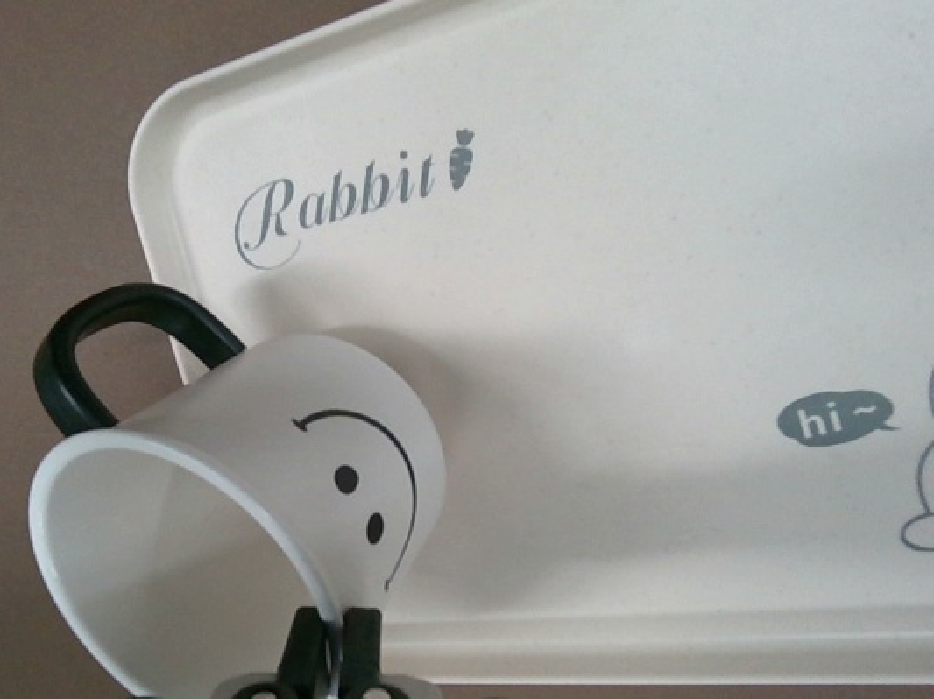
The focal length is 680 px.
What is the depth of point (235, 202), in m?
0.228
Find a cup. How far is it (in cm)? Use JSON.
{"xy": [274, 489], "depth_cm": 14.2}
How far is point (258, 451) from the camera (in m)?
0.147
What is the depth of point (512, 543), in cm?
23.3
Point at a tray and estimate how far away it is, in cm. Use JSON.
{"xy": [624, 221], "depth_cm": 19.3}
